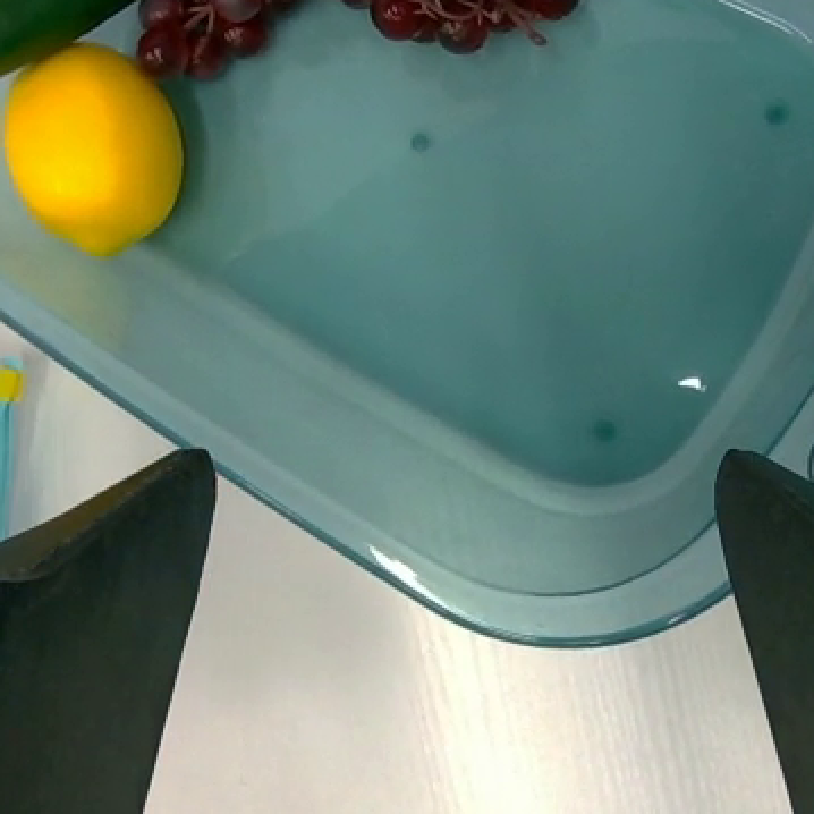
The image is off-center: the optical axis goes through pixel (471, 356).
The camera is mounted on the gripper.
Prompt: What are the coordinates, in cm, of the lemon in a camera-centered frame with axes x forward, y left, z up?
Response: (33.6, 14.5, 8.5)

